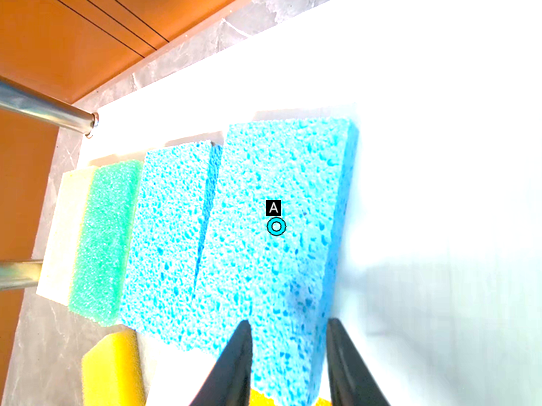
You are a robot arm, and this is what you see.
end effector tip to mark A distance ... 1.7 inches
